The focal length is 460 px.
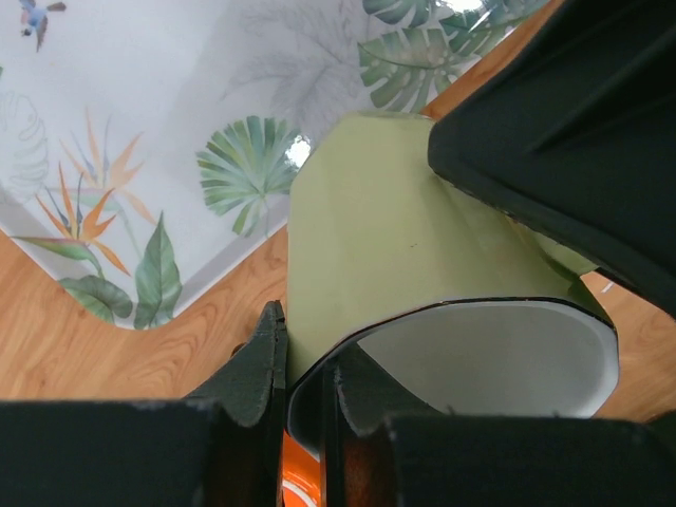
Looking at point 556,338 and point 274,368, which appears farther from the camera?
point 556,338

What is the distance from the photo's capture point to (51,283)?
30.3 cm

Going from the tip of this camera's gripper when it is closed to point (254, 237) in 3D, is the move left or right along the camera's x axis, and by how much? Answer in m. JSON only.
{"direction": "left", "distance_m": 0.039}

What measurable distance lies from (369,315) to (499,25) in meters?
0.203

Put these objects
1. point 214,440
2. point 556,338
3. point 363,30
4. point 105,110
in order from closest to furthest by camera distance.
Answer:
point 214,440
point 556,338
point 363,30
point 105,110

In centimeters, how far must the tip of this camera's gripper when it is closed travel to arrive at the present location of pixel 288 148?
13.6

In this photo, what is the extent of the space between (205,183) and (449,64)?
5.91 inches

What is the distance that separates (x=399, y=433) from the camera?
3.3cm

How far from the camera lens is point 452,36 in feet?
0.774

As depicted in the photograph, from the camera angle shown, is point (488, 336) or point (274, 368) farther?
point (488, 336)

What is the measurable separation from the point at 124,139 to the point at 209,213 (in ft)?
0.215

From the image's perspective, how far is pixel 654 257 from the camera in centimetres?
6.4

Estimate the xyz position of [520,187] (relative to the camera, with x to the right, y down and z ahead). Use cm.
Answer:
(3.4, -1.2, 8.8)

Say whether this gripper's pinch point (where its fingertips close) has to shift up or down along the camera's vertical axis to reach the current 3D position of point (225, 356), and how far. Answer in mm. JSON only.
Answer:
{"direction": "down", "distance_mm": 53}

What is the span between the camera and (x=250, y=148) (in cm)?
26.0

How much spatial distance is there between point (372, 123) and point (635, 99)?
0.079 metres

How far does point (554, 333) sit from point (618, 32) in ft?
0.250

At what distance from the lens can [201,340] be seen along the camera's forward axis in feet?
1.021

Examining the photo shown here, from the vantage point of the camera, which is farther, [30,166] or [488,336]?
[30,166]

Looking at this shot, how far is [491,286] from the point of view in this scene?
9.3 cm

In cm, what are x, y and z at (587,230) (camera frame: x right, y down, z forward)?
(3.8, -0.3, 7.1)

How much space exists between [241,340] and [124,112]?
161 mm

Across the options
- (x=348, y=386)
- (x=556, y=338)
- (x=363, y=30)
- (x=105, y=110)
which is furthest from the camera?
(x=105, y=110)

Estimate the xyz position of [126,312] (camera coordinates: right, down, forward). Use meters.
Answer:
(-0.140, 0.039, 0.293)

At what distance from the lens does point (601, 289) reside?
0.283 meters

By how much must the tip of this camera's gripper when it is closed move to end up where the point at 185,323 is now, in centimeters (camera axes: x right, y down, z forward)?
(-9.4, 2.9, 15.9)

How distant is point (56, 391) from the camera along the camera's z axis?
33.3 cm
